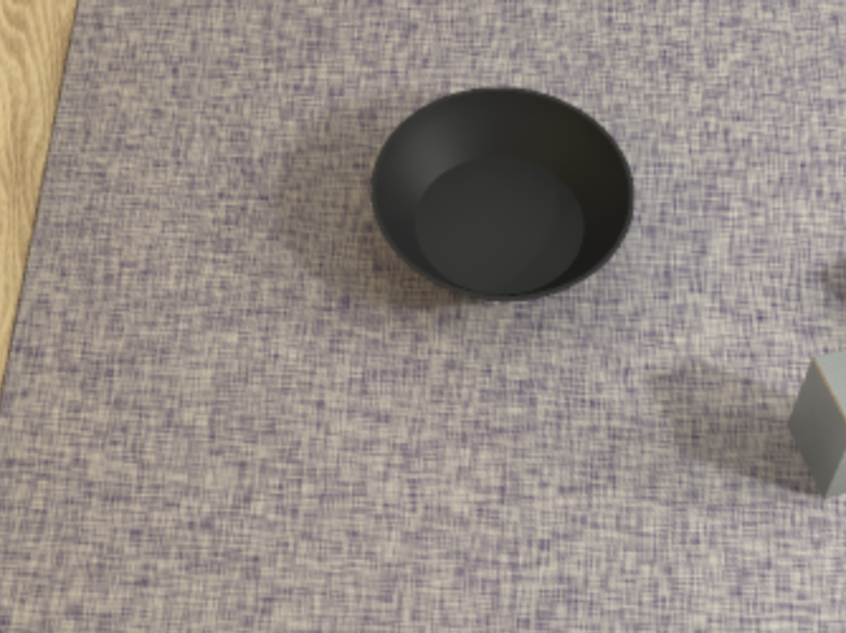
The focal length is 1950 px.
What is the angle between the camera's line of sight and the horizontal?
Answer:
57 deg
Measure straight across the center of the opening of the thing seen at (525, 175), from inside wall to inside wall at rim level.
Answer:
4.6 inches
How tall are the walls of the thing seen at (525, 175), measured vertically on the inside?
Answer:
1.0 inches
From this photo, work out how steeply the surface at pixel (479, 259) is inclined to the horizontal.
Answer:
0 deg
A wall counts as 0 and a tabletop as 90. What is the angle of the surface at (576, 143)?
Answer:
35 deg
